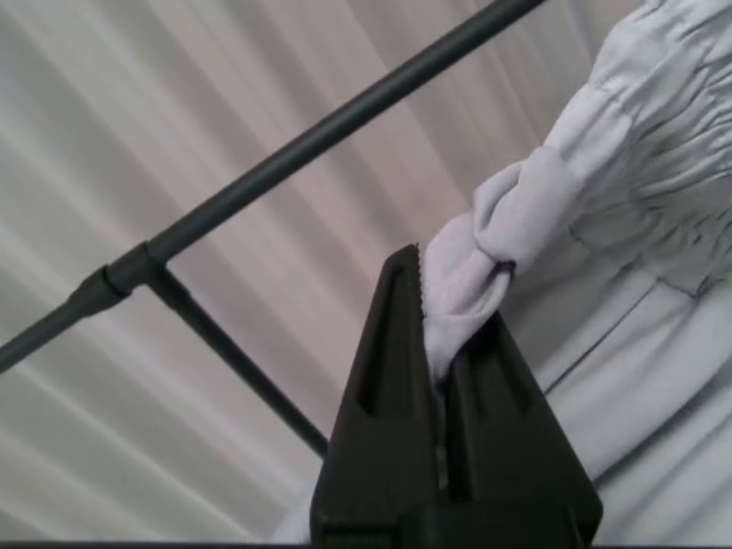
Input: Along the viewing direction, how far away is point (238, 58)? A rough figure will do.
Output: 954 millimeters
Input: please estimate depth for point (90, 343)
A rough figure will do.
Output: 1131 millimeters
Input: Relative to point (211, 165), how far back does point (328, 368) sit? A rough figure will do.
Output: 252 millimeters
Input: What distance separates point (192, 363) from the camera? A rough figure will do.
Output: 1183 millimeters
